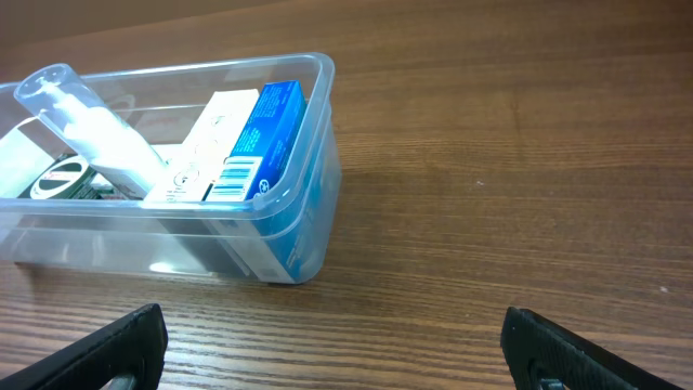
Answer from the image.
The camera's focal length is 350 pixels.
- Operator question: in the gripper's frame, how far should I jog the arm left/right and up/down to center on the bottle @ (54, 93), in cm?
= 15.4 left; 4.3 up
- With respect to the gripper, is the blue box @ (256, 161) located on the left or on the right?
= left
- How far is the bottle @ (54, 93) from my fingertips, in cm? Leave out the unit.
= 19.8
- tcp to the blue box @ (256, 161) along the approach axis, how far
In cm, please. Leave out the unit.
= 11.5
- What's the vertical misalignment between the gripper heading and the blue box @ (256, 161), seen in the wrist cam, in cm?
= 0.5 up
